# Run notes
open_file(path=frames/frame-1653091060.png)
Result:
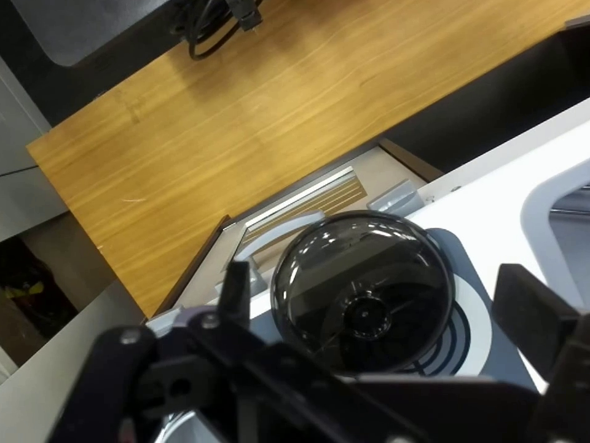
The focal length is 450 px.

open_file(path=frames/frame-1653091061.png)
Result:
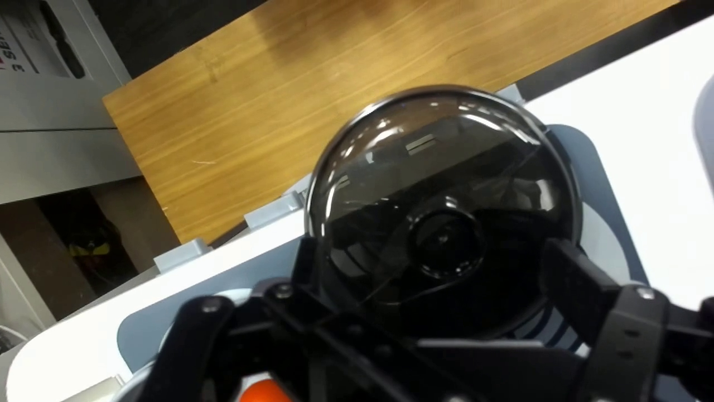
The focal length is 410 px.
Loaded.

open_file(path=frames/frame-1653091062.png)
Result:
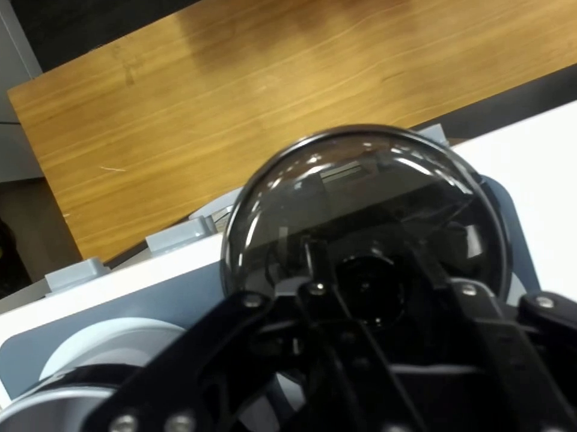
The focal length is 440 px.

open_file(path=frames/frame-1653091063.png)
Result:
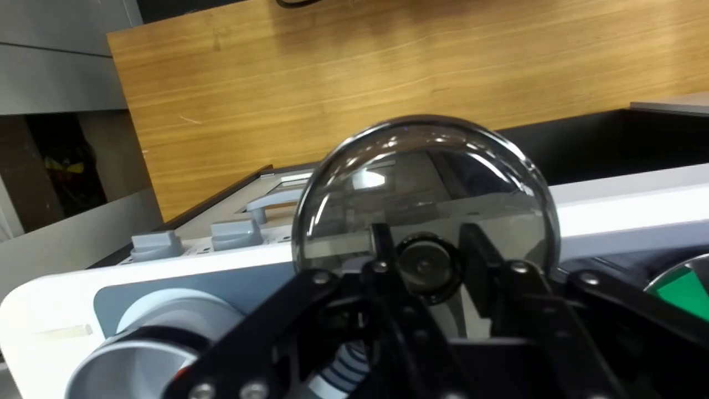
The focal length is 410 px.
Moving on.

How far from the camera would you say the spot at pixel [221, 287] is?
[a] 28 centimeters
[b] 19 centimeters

[a] 28 centimeters

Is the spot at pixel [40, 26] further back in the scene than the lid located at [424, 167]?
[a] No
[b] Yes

[b] Yes

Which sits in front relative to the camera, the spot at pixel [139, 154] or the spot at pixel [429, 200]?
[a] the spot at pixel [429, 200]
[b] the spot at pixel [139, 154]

[a] the spot at pixel [429, 200]

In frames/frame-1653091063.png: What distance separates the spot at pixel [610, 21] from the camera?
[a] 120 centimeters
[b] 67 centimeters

[b] 67 centimeters

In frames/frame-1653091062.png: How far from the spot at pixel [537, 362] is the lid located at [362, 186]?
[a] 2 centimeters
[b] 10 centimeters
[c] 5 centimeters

[b] 10 centimeters

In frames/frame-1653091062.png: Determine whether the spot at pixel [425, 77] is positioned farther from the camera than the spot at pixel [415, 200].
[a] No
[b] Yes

[b] Yes

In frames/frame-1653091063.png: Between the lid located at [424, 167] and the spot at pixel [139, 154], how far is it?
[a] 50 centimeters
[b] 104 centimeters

[b] 104 centimeters

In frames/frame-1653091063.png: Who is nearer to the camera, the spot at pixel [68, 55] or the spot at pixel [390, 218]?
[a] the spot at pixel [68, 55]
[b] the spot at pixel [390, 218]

[b] the spot at pixel [390, 218]

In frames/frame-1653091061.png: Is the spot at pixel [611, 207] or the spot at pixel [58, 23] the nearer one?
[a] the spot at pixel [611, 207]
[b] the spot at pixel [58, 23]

[a] the spot at pixel [611, 207]

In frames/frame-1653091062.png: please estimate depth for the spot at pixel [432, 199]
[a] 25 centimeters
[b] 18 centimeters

[b] 18 centimeters

